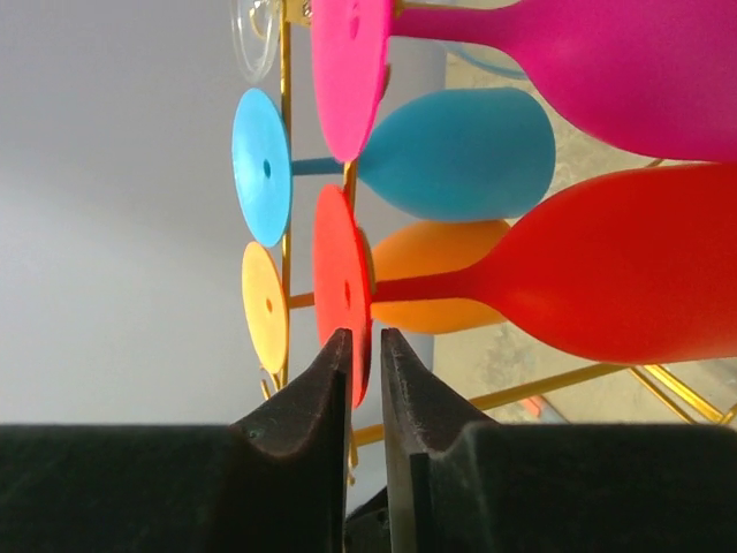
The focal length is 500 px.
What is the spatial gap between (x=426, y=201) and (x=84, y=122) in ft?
1.666

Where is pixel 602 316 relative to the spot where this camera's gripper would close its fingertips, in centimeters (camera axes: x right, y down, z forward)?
(8.0, -0.4, 2.0)

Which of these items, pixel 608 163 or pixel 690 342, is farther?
pixel 608 163

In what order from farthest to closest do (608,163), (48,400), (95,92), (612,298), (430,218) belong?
(48,400) → (95,92) → (608,163) → (430,218) → (612,298)

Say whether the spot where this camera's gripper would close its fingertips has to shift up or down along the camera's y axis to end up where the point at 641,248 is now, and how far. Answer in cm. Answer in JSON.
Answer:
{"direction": "up", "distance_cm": 2.7}

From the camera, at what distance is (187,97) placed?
2.062ft

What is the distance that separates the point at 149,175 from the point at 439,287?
0.577m

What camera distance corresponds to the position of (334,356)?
11.7 cm

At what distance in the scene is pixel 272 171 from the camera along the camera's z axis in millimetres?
238

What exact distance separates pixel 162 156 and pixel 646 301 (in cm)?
61.0

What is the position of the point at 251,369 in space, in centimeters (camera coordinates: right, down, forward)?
(-17.9, 14.2, 76.4)

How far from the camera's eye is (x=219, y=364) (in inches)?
29.24

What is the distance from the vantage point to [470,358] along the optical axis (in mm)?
739

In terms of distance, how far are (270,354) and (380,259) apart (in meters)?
0.087

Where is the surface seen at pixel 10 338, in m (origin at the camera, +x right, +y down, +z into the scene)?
(-0.457, 0.079, 0.633)

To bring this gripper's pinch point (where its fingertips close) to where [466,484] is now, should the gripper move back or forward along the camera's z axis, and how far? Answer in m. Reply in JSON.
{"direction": "back", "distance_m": 0.111}

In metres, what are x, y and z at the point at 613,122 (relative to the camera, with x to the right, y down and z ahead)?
(0.075, -0.047, 0.153)

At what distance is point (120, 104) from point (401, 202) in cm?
48.2

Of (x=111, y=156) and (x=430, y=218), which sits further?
(x=111, y=156)

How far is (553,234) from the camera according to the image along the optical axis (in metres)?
0.170

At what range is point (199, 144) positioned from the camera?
64.8 centimetres

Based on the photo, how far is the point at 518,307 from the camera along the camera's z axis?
0.167 meters

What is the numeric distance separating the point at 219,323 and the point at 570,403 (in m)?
0.480

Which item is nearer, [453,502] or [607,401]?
[453,502]

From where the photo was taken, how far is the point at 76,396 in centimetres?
68.2

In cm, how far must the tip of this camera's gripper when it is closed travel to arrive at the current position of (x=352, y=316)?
0.7

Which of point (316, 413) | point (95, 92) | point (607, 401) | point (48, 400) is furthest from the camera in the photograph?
point (48, 400)
